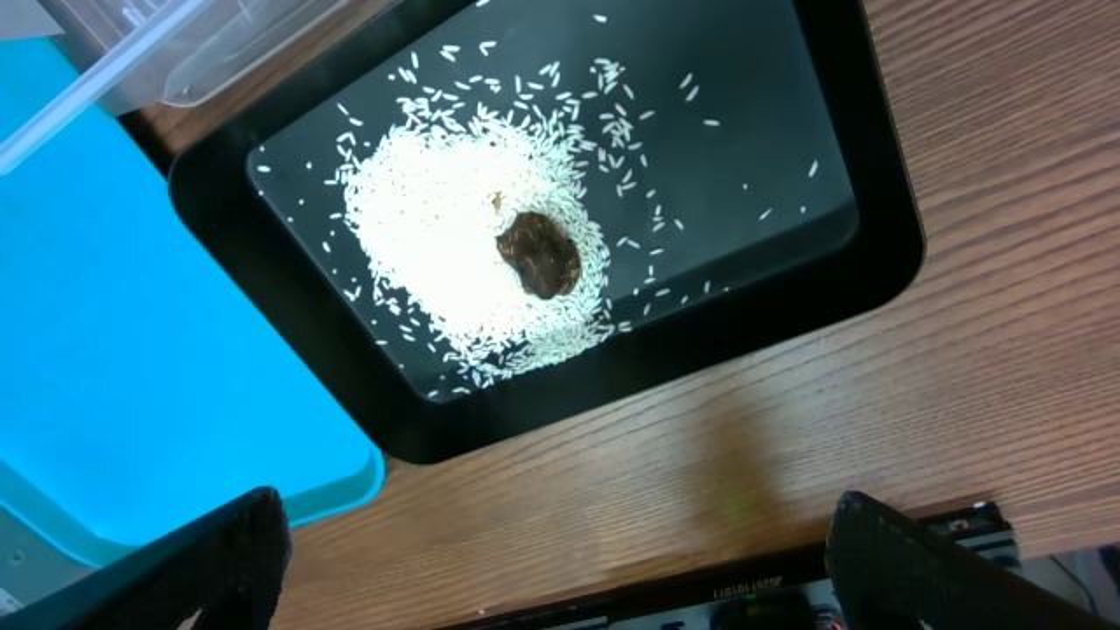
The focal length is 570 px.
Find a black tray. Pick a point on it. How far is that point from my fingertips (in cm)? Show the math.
Where the fingertips would meet: at (553, 521), depth ≈ 9.5 cm
Black tray: at (814, 265), depth ≈ 26.1 cm
Ahead = object depth - fingertip depth = 26.1 - 9.5 = 16.6 cm
Right of the fingertips ≈ 12.0 cm
Down from the fingertips ≈ -5.7 cm
Straight-line distance = √(ahead² + right² + down²) = √(16.6² + 12.0² + (-5.7)²) = 21.3 cm
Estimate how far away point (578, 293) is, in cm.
28.3
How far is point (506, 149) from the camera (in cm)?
25.0
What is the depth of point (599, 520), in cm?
36.9
